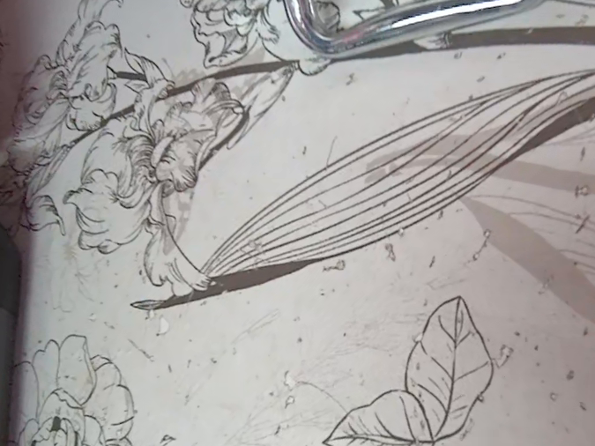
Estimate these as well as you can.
(1) Distance of the surface at x=510, y=26 from the lens? Tell me briefly.
Solution: 199 millimeters.
(2) Distance of the surface at x=516, y=426 from the lens? Tell me briefly.
Solution: 161 millimeters.
(3) Distance of the surface at x=158, y=263 from the lens? Tell me briefly.
Solution: 275 millimeters.
(4) Distance of the surface at x=237, y=372 from the lens? Tell me briefly.
Solution: 231 millimeters.
(5) Distance of the surface at x=276, y=129 from the lens? Tell me briefly.
Solution: 253 millimeters.
(6) Distance of the surface at x=174, y=70 from the lens? Tell me briefly.
Solution: 304 millimeters.
(7) i need the depth for the surface at x=171, y=256
Tell me briefly.
Solution: That's 271 millimeters.
